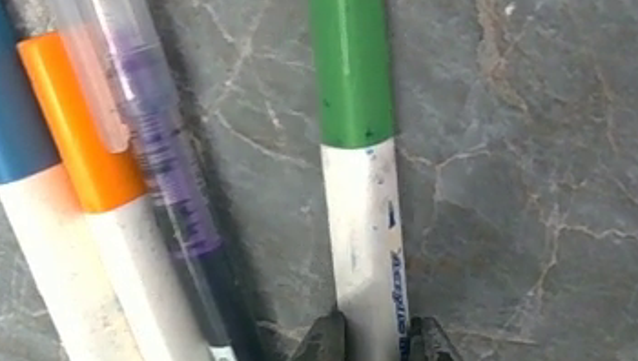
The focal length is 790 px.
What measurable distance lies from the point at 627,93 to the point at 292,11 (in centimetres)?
6.0

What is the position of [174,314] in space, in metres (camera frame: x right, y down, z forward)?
(-0.026, 0.024, 0.144)

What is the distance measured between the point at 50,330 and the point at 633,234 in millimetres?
113

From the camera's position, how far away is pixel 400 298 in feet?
0.47

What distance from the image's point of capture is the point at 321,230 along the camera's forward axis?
0.482 feet

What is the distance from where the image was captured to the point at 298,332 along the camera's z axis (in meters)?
0.15

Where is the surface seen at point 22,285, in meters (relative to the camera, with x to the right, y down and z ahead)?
(-0.056, 0.020, 0.154)

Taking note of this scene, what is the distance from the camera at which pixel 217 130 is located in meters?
0.14

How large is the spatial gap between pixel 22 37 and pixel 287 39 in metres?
0.04

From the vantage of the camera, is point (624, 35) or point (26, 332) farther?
point (26, 332)

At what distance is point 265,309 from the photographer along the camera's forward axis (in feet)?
0.50

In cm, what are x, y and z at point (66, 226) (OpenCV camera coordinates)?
(-4.4, 0.8, 14.1)

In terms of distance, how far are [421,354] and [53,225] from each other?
6.8cm

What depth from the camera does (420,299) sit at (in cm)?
14.9

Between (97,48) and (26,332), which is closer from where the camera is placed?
(97,48)

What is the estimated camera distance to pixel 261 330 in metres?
0.15

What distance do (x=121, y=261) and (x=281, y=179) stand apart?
0.03m

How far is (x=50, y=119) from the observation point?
136 mm

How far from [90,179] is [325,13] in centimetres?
4.8

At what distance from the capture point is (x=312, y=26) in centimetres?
13.4
